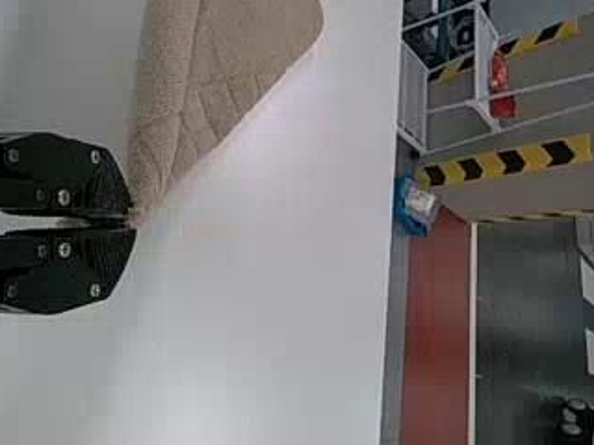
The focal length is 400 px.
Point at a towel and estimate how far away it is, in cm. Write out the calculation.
Position in the image: (214, 84)
Edge pixels: (142, 26), (240, 118)
Size in pixels = √((240 - 142)² + (118 - 26)²) = 134 px
Real size ≈ 9.8 cm
Distance from the camera = focal length · real size / size in pixels = 400 · 9.8 / 134 = 29.3 cm
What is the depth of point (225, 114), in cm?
32.6
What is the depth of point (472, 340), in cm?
259.2
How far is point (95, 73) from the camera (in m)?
0.261
